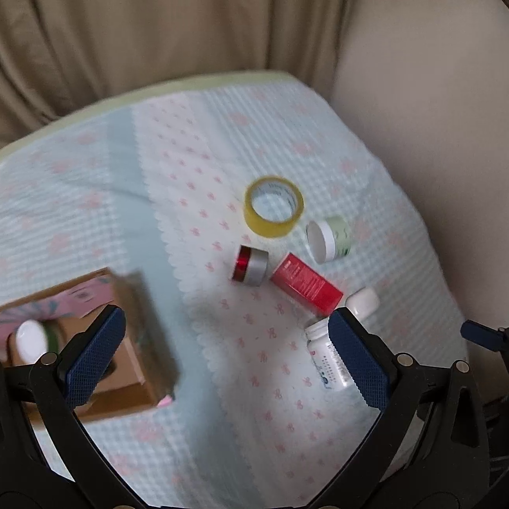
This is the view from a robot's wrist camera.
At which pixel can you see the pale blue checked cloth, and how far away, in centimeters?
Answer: (189, 165), 45 centimeters
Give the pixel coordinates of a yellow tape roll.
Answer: (274, 212)
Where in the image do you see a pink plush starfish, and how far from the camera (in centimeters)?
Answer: not in view
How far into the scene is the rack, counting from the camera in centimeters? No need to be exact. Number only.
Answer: can't see any rack
